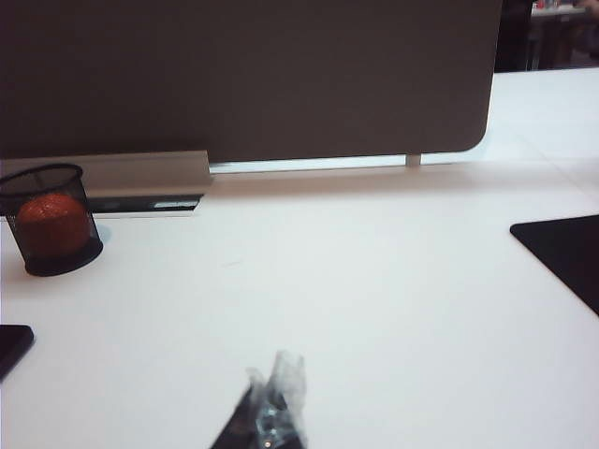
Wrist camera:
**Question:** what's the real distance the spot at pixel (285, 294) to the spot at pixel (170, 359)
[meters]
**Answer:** ~0.117 m

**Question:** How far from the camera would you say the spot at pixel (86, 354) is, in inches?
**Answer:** It's roughly 13.9 in from the lens.

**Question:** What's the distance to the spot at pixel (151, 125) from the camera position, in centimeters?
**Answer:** Depth: 66.8 cm.

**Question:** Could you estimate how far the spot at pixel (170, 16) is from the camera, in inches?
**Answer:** The depth is 23.0 in.

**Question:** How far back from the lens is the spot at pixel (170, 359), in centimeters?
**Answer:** I'd say 34.1 cm.

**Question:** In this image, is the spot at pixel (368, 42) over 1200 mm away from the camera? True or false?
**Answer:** false

